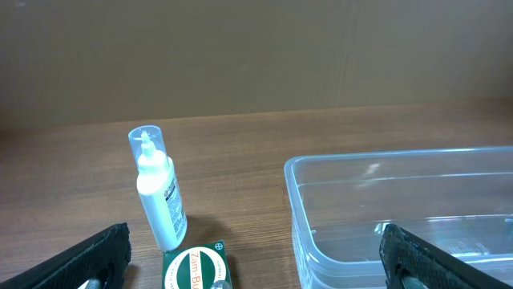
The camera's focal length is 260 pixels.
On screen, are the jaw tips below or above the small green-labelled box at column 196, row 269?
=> above
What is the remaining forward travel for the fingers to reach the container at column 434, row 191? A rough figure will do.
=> ~18 cm
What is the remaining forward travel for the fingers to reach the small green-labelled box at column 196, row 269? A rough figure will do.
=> ~9 cm
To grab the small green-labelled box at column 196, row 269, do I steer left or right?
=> left
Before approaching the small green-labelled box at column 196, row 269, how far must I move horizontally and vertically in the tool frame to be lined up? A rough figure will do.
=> left: 6 cm and down: 14 cm
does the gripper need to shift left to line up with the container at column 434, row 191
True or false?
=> false
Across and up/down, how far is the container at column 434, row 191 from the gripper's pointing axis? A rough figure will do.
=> right: 21 cm and down: 11 cm
